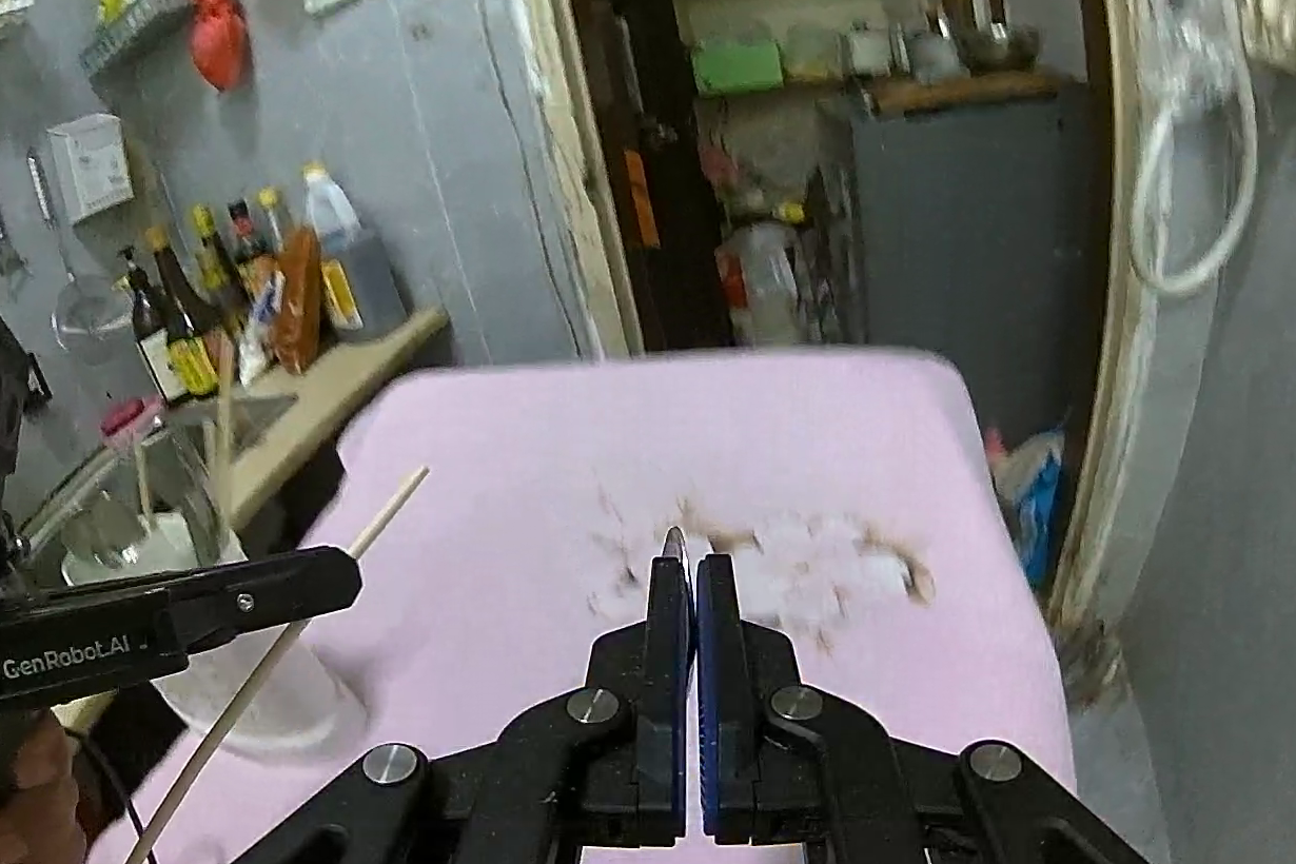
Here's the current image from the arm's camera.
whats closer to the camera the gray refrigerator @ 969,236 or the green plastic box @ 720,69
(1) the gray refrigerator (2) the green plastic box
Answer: 1
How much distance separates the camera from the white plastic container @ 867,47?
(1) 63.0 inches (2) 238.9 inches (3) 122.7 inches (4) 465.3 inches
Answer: 1
